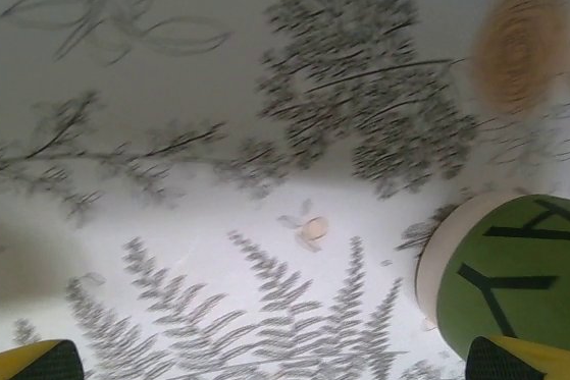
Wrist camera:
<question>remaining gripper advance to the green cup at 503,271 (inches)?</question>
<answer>1.2 inches.</answer>
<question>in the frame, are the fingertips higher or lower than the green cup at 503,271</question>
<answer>Lower.</answer>
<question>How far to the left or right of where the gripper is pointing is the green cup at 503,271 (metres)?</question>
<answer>Right by 0.070 metres.</answer>
